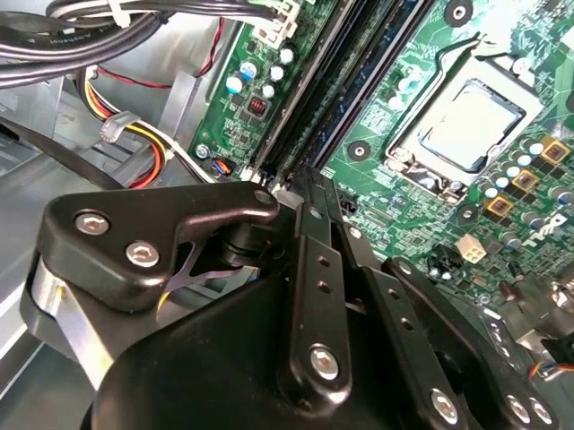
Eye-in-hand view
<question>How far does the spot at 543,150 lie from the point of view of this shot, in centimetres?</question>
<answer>17.5 cm.</answer>
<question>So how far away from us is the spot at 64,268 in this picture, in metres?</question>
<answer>0.070 m.</answer>
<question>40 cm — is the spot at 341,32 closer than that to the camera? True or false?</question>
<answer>True.</answer>
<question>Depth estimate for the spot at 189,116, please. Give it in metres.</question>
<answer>0.195 m.</answer>
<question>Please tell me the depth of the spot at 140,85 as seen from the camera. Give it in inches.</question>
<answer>7.6 in.</answer>
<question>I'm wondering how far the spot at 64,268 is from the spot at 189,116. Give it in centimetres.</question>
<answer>14.0 cm.</answer>
